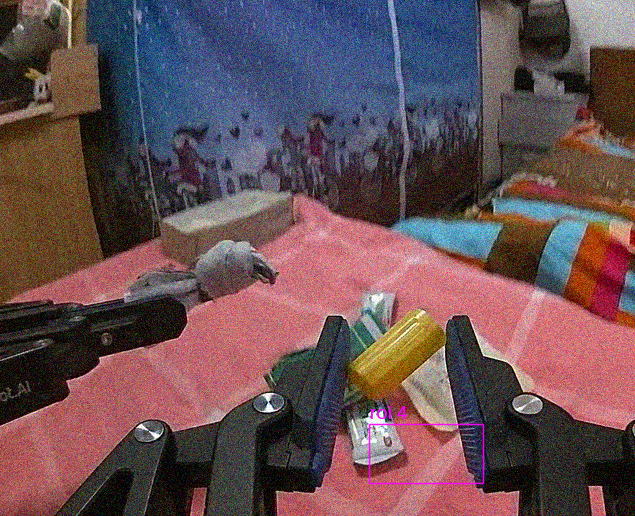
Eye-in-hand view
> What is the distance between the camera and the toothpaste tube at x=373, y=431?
168 mm.
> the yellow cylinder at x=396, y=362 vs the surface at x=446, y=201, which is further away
The surface at x=446, y=201.
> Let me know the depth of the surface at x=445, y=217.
634 mm.
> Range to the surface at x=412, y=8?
1134 mm.
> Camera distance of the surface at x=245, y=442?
71 mm.
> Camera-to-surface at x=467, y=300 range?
259 mm.
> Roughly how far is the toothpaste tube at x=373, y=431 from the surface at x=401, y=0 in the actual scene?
1313 mm.
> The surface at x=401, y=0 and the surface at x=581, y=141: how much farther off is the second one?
347 mm.
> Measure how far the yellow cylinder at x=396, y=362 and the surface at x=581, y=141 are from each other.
1818 mm.
